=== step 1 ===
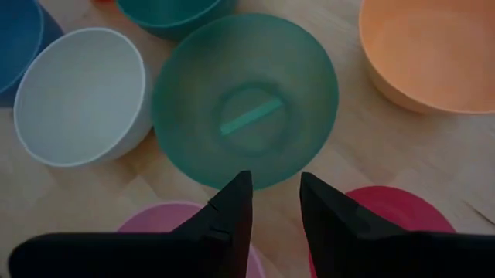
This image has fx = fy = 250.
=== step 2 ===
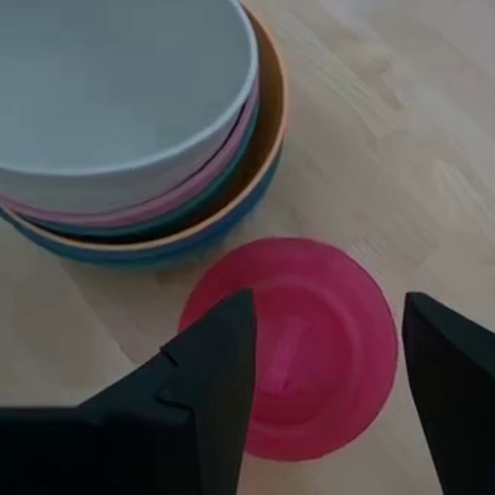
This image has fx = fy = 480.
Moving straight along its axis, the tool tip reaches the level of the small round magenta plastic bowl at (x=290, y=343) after 0.16 m.
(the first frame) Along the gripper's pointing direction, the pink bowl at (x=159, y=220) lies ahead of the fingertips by 0.09 m.
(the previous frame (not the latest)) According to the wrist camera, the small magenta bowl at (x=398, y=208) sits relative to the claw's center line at 0.09 m down.
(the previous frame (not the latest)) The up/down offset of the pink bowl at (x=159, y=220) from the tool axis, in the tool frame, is 0.09 m down.
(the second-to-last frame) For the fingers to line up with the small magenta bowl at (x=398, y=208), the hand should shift 0.13 m to the right.
